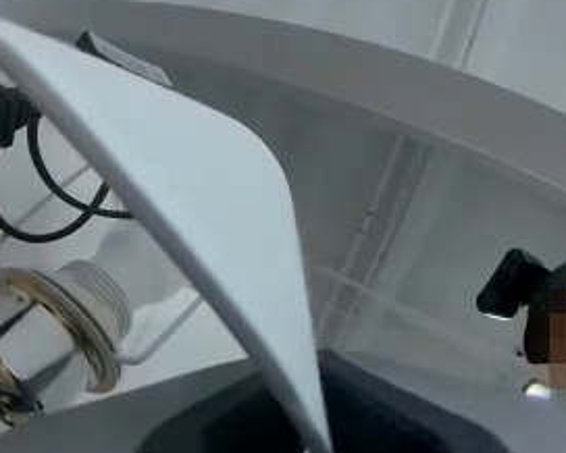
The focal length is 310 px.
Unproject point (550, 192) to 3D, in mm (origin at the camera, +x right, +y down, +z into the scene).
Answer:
(968, -109, 922)

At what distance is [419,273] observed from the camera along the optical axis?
2.33 meters

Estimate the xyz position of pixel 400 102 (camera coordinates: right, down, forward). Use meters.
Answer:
(0.394, -0.414, 0.965)

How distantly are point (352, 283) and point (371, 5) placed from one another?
2252 millimetres

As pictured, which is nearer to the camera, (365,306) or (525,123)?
(525,123)

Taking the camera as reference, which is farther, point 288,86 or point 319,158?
point 319,158

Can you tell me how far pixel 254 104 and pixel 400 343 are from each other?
245.0cm

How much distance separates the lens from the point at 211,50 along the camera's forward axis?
1228 mm

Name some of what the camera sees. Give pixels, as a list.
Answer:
- chrome bulb socket (46, 325)

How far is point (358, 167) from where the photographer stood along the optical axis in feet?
7.69

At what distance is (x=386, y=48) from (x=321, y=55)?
0.23 metres

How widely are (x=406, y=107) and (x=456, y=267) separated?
1.68 metres

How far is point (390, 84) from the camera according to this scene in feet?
3.14

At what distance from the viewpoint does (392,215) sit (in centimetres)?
225.6

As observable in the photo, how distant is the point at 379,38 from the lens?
2.11 metres

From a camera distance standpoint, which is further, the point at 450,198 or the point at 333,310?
the point at 333,310

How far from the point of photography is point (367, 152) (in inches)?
89.99

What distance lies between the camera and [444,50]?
1822 mm
